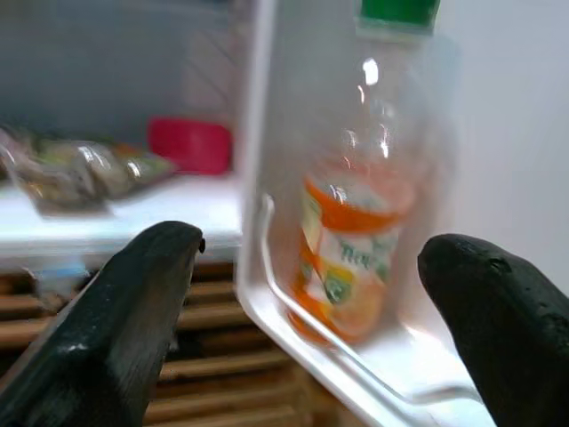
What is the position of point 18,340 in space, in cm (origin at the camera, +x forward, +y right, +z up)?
(27.2, -20.3, -9.9)

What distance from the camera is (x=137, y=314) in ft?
0.206

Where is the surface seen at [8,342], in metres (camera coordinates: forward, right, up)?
(0.273, -0.210, -0.101)

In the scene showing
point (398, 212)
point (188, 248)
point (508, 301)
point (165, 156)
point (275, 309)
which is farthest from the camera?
point (165, 156)

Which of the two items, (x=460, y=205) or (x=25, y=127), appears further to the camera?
(x=25, y=127)

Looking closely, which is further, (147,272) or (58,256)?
(58,256)

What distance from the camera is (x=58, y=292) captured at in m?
0.307

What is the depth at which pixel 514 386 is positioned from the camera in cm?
6.8

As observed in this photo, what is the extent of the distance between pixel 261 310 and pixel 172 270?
175 millimetres

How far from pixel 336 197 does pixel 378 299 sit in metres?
0.066

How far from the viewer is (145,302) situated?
2.58 inches

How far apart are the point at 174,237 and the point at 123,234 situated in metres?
0.278

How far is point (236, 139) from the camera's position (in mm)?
450

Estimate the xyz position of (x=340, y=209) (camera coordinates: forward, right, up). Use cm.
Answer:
(18.4, 2.9, 0.0)

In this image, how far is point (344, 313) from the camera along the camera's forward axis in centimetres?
20.7

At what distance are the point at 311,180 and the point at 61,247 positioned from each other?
0.247 m

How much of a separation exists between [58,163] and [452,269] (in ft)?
1.189

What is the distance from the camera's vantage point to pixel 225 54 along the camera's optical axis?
0.446 m

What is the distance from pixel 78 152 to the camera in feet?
1.171

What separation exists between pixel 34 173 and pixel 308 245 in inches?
10.96

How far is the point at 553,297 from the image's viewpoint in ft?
0.212

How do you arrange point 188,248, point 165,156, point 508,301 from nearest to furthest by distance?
point 508,301 < point 188,248 < point 165,156

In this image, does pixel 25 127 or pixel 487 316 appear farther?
pixel 25 127
